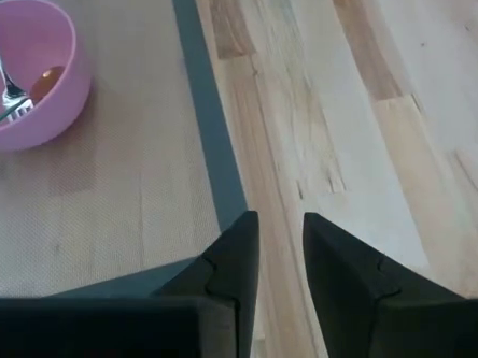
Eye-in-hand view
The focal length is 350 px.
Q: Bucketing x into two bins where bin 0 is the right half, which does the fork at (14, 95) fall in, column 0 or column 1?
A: column 1
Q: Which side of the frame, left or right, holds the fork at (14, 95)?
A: left
